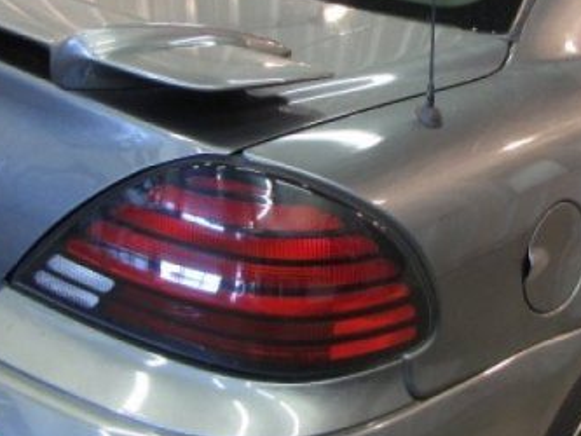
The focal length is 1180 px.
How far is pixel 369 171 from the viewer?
1.40m

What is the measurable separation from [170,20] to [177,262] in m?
0.44

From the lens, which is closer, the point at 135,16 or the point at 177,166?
the point at 177,166

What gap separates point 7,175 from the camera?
145cm

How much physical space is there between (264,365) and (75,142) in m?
0.35

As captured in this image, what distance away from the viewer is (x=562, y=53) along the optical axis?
5.85 feet

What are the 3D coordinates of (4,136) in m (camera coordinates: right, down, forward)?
(-0.35, -0.10, 1.46)

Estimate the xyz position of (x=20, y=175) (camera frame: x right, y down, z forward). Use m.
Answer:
(-0.33, -0.05, 1.44)

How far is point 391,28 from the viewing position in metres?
1.74

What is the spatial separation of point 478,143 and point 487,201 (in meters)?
0.08

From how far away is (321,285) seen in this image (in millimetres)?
1372

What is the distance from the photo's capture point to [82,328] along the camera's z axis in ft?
4.67

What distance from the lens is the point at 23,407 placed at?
4.50 ft

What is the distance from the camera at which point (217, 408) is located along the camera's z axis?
135cm

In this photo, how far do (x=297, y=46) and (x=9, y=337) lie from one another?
0.56 meters

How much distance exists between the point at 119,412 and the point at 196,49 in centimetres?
44

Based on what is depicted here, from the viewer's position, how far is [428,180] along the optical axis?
1.45 m

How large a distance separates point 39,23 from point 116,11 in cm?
19

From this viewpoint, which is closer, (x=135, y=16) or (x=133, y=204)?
(x=133, y=204)

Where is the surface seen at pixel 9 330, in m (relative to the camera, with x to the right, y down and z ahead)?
(-0.34, 0.13, 1.43)
